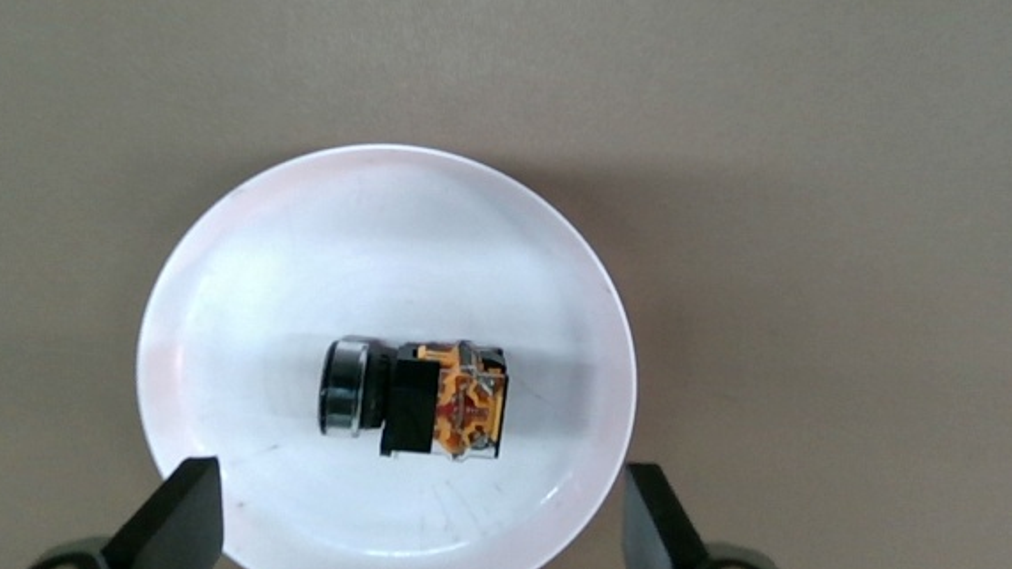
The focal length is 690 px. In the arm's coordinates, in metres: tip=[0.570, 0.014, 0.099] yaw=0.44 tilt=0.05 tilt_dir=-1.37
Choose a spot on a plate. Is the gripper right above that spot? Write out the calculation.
Plate: at (259, 247)
Going straight down, the gripper lands at: (444, 359)
Gap right in the image ≈ -0.070 m
Gap up in the image ≈ 0.039 m
Image right, in the arm's axes = (cos(yaw), sin(yaw)) = (cos(0.44), sin(0.44)) = (0.905, 0.426)
Image up, in the arm's axes = (-sin(yaw), cos(yaw)) = (-0.426, 0.905)
Move = gap right · image right + gap up · image up = -0.070 · (0.905, 0.426) + 0.039 · (-0.426, 0.905) = (-0.080, 0.005) m
New position = tip + move = (0.570, 0.014) + (-0.080, 0.005) = (0.490, 0.019) m
Length of the move = √((-0.080)² + 0.005²) = 0.080 m
Lined up (within 0.02 m)? 0.080 ≥ 0.02, so no
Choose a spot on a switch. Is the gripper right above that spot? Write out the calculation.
Switch: at (417, 401)
Going straight down, the gripper lands at: (444, 359)
Gap right in the image ≈ -0.010 m
Gap up in the image ≈ -0.013 m
Image right, in the arm's axes = (cos(yaw), sin(yaw)) = (cos(0.44), sin(0.44)) = (0.905, 0.426)
Image up, in the arm's axes = (-sin(yaw), cos(yaw)) = (-0.426, 0.905)
Move = gap right · image right + gap up · image up = -0.010 · (0.905, 0.426) + (-0.013) · (-0.426, 0.905) = (-0.004, -0.016) m
New position = tip + move = (0.570, 0.014) + (-0.004, -0.016) = (0.566, -0.002) m
Length of the move = √((-0.004)² + (-0.016)²) = 0.016 m
Lined up (within 0.02 m)? 0.016 < 0.02, so yes
